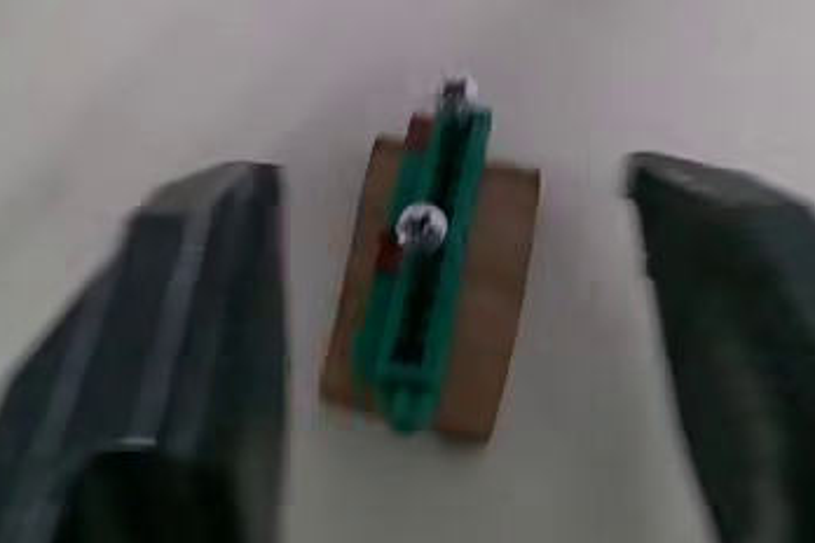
(1) The green bit holder at (403, 342) — real length?
A: 4.6cm B: 9.9cm
Solution: A
(2) Measure the width of the green bit holder at (403, 342) from the image.
A: 1.1cm B: 4.7cm C: 2.3cm
Solution: A
